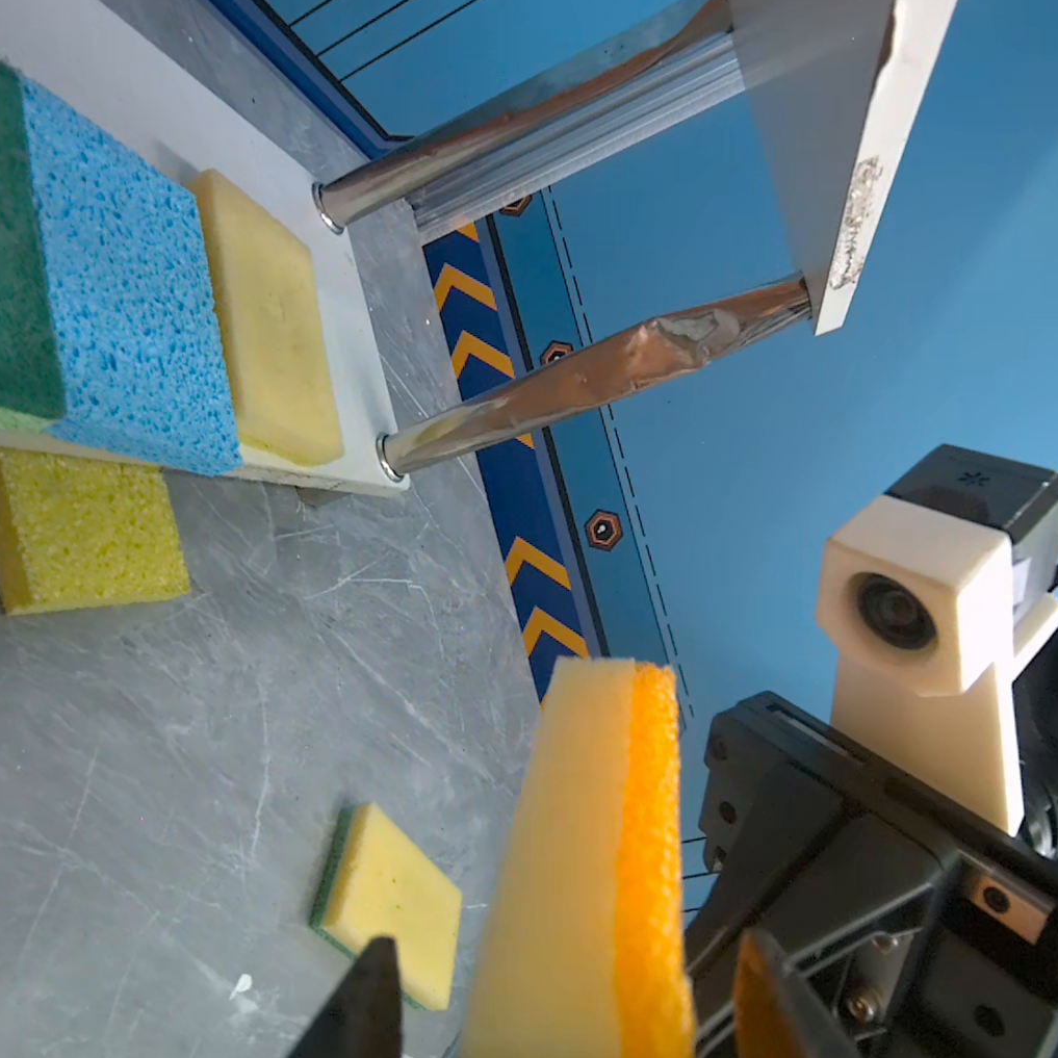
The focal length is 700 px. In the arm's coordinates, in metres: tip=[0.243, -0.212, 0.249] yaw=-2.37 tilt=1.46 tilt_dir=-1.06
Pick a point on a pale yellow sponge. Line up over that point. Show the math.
Pale yellow sponge: at (267, 319)
Where the gripper would land: left of the picture
Gap right in the picture ≈ -0.017 m, after correcting for the viewing angle (in raw pixels, the point is right of the landing spot)
Gap up in the picture ≈ 0.287 m
Picture right, in the arm's axes = (cos(yaw), sin(yaw)) = (cos(-2.37), sin(-2.37)) = (-0.717, -0.697)
Picture up, in the arm's axes = (-sin(yaw), cos(yaw)) = (0.697, -0.717)
Move = gap right × picture right + gap up × picture up = -0.017 × (-0.717, -0.697) + 0.287 × (0.697, -0.717) = (0.212, -0.194) m
Goal = tip + move = (0.243, -0.212) + (0.212, -0.194) = (0.455, -0.406) m
Distance to move = √(0.212² + (-0.194)²) = 0.287 m
Lined up before the move (within 0.02 m)? 0.287 ≥ 0.02, so no
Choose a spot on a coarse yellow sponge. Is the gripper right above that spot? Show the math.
Coarse yellow sponge: at (80, 531)
Where the gripper would land: left of the picture
Gap right in the picture ≈ 0.000 m
Gap up in the picture ≈ 0.192 m
Picture right, in the arm's axes = (cos(yaw), sin(yaw)) = (cos(-2.37), sin(-2.37)) = (-0.717, -0.697)
Picture up, in the arm's axes = (-sin(yaw), cos(yaw)) = (0.697, -0.717)
Move = gap right × picture right + gap up × picture up = 0.000 × (-0.717, -0.697) + 0.192 × (0.697, -0.717) = (0.134, -0.138) m
Goal = tip + move = (0.243, -0.212) + (0.134, -0.138) = (0.377, -0.350) m
Distance to move = √(0.134² + (-0.138)²) = 0.192 m
Lined up (within 0.02 m)? 0.192 ≥ 0.02, so no
